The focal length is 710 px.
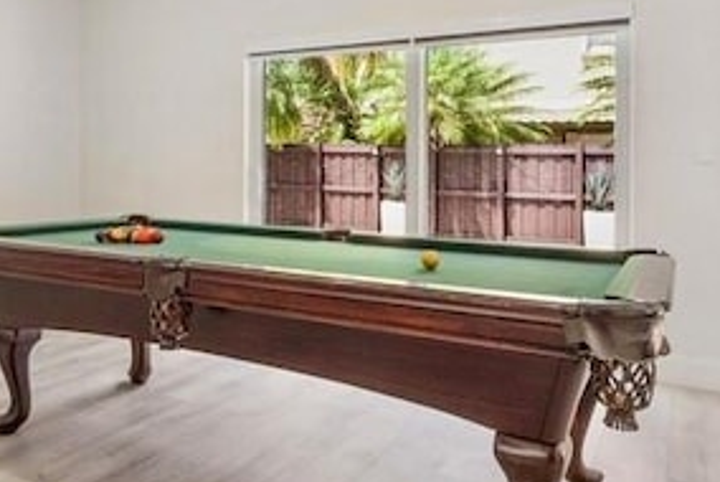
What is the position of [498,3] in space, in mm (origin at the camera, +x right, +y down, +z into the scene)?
(767, -1399, 4306)

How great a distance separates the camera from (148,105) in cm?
535

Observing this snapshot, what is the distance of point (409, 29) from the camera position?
451cm

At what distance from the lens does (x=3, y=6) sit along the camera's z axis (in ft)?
15.7

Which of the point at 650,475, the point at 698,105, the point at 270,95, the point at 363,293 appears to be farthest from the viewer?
the point at 270,95

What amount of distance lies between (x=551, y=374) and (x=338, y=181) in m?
3.25

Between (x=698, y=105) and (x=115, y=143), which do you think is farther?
(x=115, y=143)

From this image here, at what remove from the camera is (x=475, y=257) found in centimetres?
280

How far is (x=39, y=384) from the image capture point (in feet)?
11.1

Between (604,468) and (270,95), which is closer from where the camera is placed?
(604,468)

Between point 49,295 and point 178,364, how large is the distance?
58.2 inches

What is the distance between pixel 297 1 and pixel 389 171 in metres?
1.32

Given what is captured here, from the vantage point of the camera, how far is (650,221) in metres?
4.20

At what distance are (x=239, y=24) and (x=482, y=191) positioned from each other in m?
2.04

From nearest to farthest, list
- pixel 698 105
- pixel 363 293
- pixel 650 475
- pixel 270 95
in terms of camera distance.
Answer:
pixel 363 293, pixel 650 475, pixel 698 105, pixel 270 95

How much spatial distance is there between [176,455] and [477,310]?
153 centimetres

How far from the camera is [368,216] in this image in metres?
4.95

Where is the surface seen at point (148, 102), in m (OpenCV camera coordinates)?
(-1.68, -1.10, 5.35)

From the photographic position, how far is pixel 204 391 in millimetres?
3505

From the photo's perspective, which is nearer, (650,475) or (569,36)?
(650,475)

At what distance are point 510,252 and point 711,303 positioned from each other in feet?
5.88

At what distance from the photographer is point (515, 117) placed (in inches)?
178

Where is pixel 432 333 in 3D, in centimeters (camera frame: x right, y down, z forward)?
(15, 21, 184)
